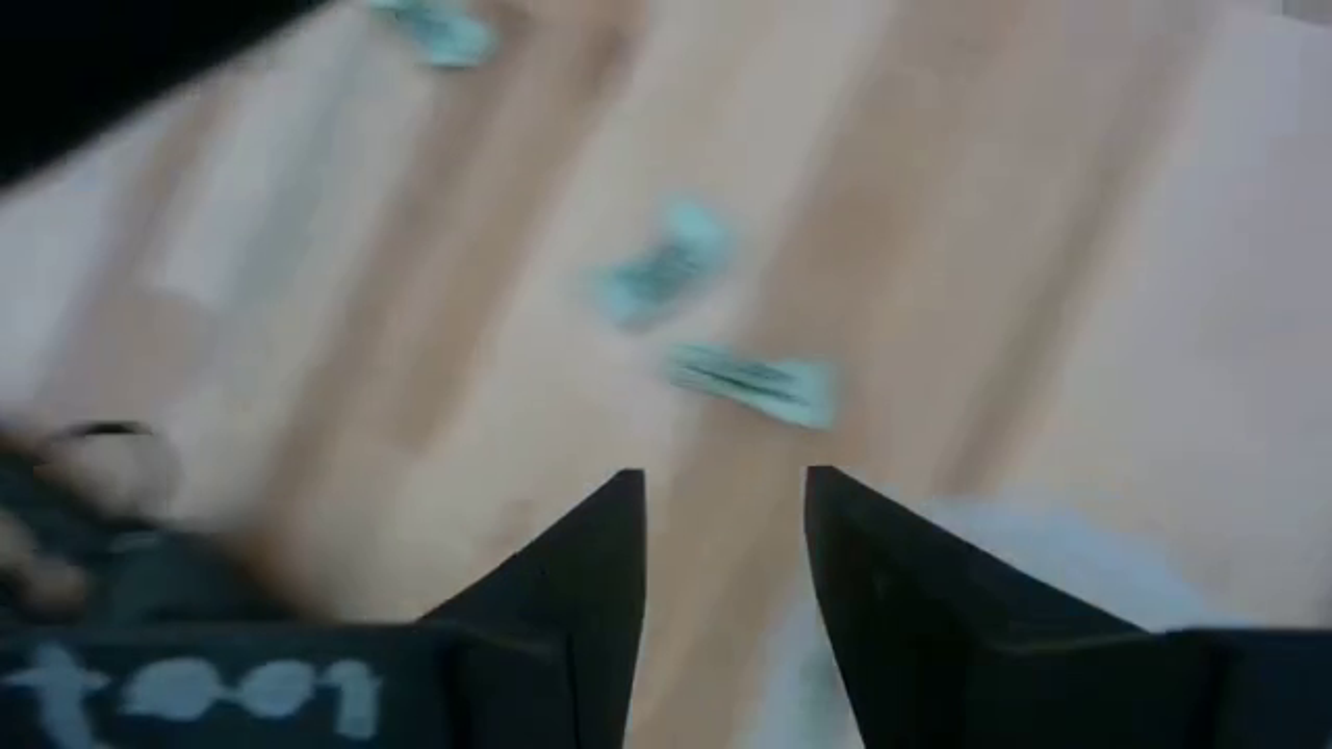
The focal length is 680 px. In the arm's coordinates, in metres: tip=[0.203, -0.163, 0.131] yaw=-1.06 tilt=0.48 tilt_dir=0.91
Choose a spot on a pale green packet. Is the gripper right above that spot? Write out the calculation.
Pale green packet: pixel (783, 388)
Going straight down, the gripper lands at: (779, 467)
Error right in the picture ≈ 0.002 m
Error up in the picture ≈ 0.030 m
Picture right, in the arm's axes = (cos(yaw), sin(yaw)) = (cos(-1.06), sin(-1.06)) = (0.489, -0.872)
Picture up, in the arm's axes = (-sin(yaw), cos(yaw)) = (0.872, 0.489)
Move = error right * picture right + error up * picture up = 0.002 * (0.489, -0.872) + 0.030 * (0.872, 0.489) = (0.027, 0.013) m
New position = tip + move = (0.203, -0.163) + (0.027, 0.013) = (0.230, -0.150) m
Length of the move = sqrt(0.027^2 + 0.013^2) = 0.030 m
Lined up (within 0.02 m)? 0.030 >= 0.02, so no
